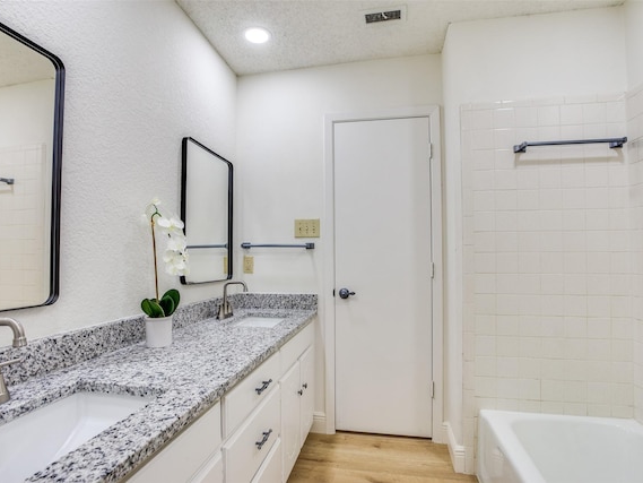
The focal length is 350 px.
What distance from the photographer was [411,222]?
2.24 meters

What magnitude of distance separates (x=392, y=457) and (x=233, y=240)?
64.9 inches

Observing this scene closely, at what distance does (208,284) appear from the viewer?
2.03 m

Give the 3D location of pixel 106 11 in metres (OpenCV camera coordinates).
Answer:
(-0.81, -0.86, 1.32)

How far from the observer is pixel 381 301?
89.5 inches

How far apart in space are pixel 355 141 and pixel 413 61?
24.5 inches

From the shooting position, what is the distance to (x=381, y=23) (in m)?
1.96

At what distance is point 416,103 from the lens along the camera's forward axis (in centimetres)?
227

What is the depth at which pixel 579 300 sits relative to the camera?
1779 mm

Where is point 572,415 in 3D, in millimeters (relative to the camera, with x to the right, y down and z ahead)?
(1250, 868, 1776)

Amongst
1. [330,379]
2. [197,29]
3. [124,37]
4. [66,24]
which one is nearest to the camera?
[66,24]

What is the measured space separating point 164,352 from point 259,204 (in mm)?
1322

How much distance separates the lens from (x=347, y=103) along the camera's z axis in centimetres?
236

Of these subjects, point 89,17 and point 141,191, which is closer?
point 89,17

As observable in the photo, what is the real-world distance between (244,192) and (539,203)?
1.78 metres

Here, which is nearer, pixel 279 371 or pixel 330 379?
pixel 279 371

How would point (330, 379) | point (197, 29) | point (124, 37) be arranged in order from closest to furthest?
point (124, 37), point (197, 29), point (330, 379)

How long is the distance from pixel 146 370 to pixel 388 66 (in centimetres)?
220

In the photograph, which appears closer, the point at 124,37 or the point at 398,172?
the point at 124,37

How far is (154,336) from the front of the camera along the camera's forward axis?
1.37 meters

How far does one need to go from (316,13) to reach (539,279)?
1.80 meters

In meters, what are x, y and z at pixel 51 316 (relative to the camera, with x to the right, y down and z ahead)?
(-0.84, 0.23, 1.09)

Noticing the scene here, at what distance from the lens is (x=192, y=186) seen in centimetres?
188
